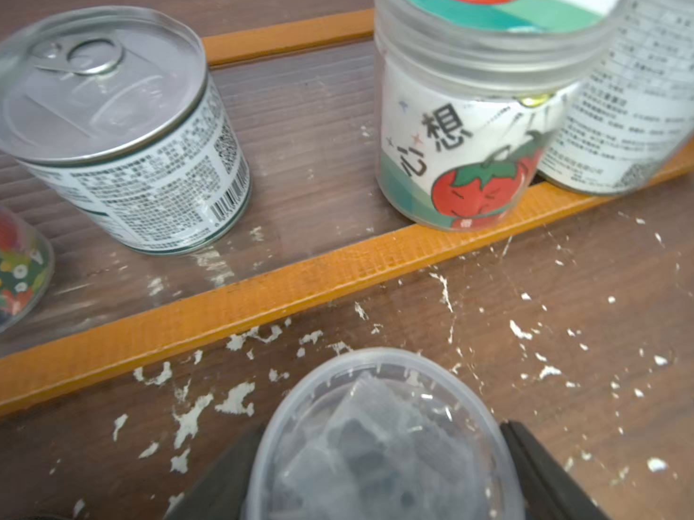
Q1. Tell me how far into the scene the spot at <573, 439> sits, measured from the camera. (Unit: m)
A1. 0.137

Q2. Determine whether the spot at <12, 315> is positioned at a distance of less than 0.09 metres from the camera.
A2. no

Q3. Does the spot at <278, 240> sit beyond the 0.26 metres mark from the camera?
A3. no

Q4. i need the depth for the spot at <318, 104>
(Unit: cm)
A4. 22.2

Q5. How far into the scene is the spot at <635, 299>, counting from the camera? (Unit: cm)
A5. 16.2

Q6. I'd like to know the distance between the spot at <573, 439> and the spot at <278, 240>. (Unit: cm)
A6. 17.2

